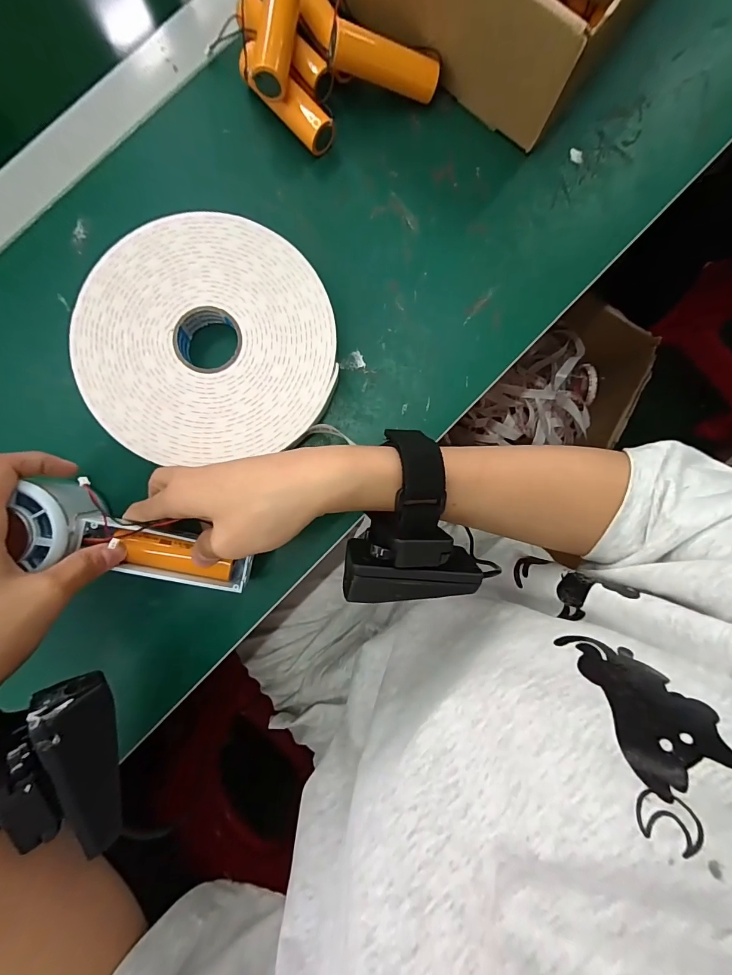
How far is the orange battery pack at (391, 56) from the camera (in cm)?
25.5
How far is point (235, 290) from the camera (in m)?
0.25
